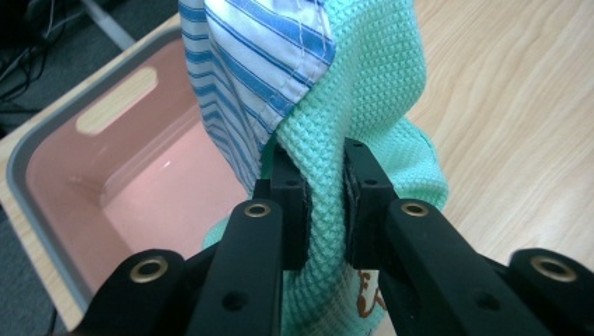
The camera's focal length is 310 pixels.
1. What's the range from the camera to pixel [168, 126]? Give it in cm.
32.3
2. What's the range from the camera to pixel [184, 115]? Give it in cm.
32.8
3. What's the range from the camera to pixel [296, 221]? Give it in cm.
8.1
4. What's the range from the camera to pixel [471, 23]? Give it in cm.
34.4
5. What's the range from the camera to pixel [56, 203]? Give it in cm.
24.5
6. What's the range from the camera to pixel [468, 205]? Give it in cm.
26.1
